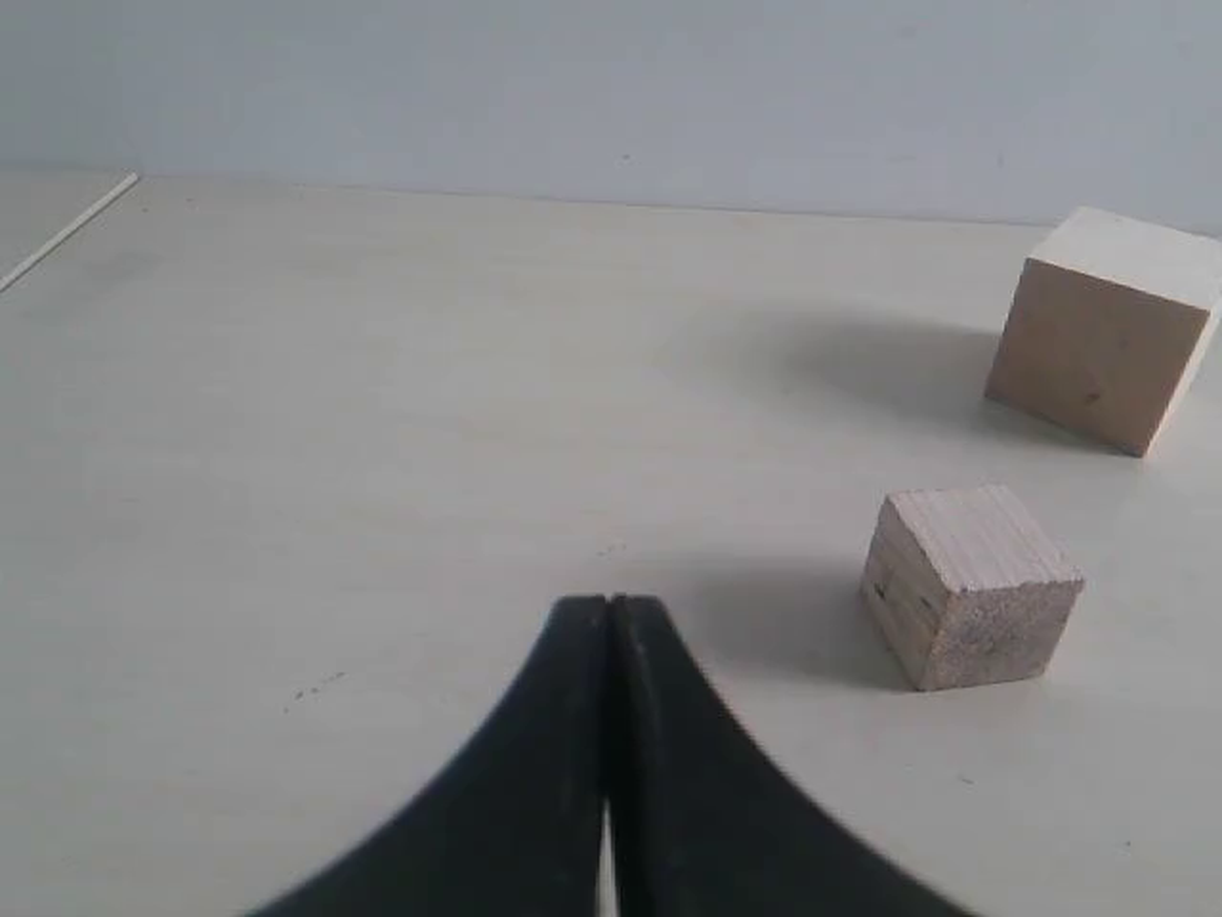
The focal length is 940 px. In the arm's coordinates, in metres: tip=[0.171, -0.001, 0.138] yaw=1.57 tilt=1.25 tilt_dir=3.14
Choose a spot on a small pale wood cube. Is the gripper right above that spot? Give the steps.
Small pale wood cube: at (969, 591)
Where the gripper would land: below the image
Offset right in the image ≈ 0.115 m
Offset up in the image ≈ 0.125 m
Image right, in the arm's axes = (cos(yaw), sin(yaw)) = (cos(1.57), sin(1.57)) = (0.001, 1.000)
Image up, in the arm's axes = (-sin(yaw), cos(yaw)) = (-1.000, 0.001)
Move = offset right × image right + offset up × image up = 0.115 × (0.001, 1.000) + 0.125 × (-1.000, 0.001) = (-0.125, 0.115) m
Goal = tip + move = (0.171, -0.001) + (-0.125, 0.115) = (0.046, 0.114) m
Length of the move = √((-0.125)² + 0.115²) = 0.170 m
Lined up (within 0.02 m)? 0.170 ≥ 0.02, so no
